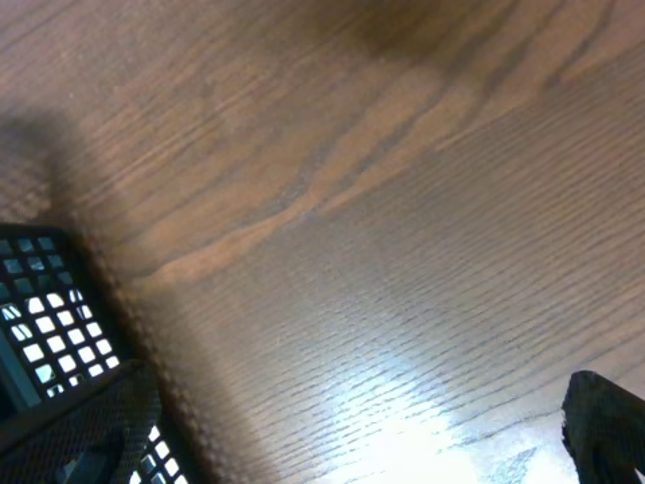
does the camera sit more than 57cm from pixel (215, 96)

no

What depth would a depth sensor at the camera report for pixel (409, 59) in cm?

24.2cm, roughly.

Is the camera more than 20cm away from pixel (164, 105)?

yes

